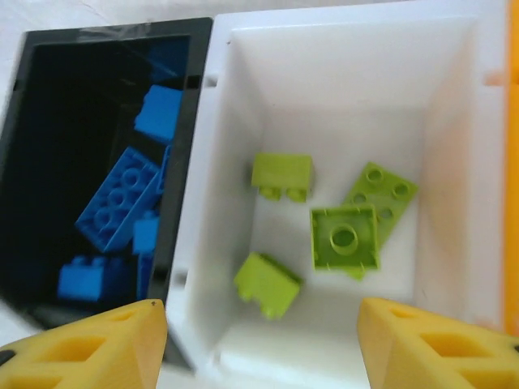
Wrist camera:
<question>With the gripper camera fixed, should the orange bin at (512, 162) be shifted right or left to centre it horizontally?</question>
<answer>left</answer>
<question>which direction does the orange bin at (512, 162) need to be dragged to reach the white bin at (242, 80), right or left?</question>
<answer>left</answer>
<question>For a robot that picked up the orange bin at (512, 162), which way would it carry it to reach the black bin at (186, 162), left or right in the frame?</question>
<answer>left</answer>
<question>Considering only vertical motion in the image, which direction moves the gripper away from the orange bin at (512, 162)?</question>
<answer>down</answer>
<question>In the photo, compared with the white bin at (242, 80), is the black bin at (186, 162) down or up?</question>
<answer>down</answer>
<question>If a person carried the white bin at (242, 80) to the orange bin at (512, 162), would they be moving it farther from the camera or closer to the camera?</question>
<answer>closer</answer>
